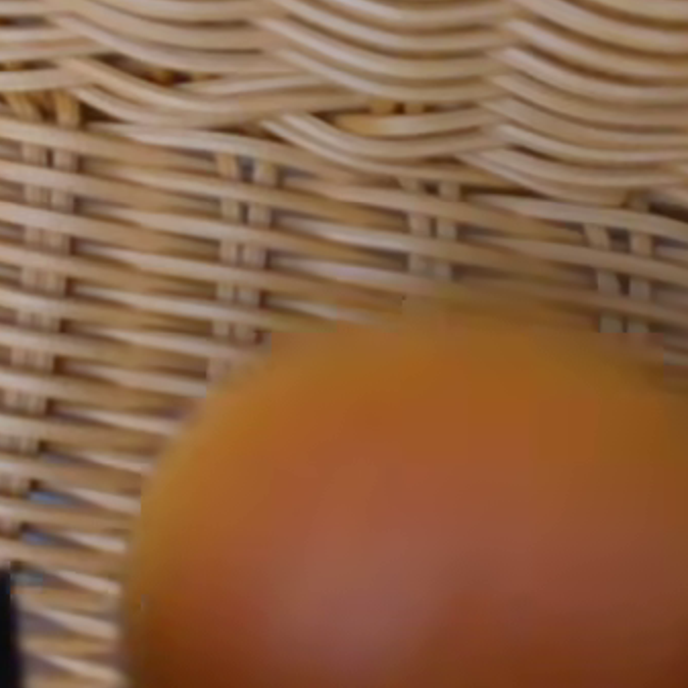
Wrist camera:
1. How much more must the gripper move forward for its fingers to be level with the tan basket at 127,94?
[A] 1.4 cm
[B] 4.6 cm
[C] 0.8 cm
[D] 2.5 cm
B
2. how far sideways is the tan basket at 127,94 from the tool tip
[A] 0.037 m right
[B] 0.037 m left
B
